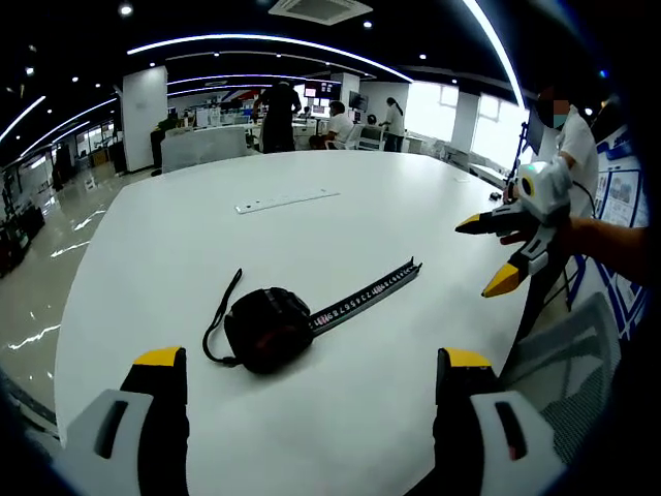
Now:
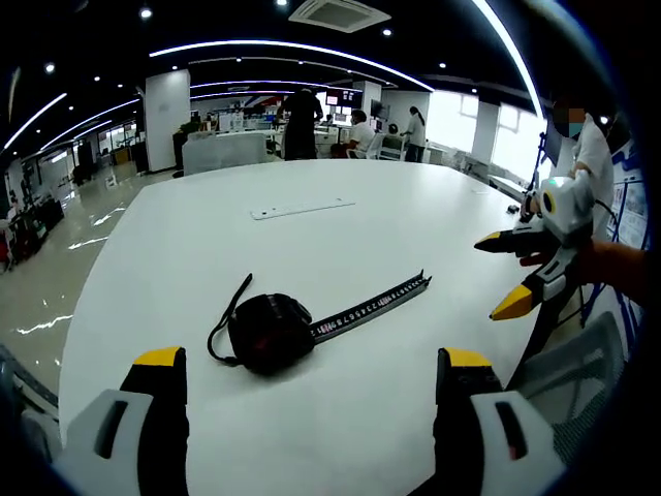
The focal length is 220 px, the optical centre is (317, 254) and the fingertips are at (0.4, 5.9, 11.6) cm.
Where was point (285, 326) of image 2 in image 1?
[286, 321]
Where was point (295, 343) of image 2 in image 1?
[297, 339]
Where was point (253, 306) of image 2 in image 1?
[250, 302]
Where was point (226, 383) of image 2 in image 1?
[225, 384]
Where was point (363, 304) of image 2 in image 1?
[357, 293]
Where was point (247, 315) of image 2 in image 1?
[245, 312]
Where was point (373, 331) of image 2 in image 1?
[368, 320]
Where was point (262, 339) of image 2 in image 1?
[264, 336]
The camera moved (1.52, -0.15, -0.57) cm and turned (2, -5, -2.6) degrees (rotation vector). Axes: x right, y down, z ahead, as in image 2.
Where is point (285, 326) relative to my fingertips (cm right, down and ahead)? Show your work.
Same point in image 1: (286, 321)
Lens distortion: small
With the camera's turn undone = (286, 321) rotated by (-2, 5, 2.6) degrees = (302, 328)
Shift in x = 302 - 285 = 17 px
Pixels from centre = 302 - 317 = -15 px
Depth = (focal length · move right - pixels from centre · move ahead) / shift = (220 · 1.52 - (-15) · (-0.57)) / 17 = (334.4 - 8.55) / 17 = 325.85 / 17 = 19.2 cm
Right of the camera ≈ -3.0 cm
Down from the camera ≈ 6.5 cm
Offset = (right, down, depth) - fingertips = (-3.0, 6.5, 19.2) - (0.4, 5.9, 11.6) = (-3.4, 0.6, 7.6) cm
Would closing now pinch that exact spot? no
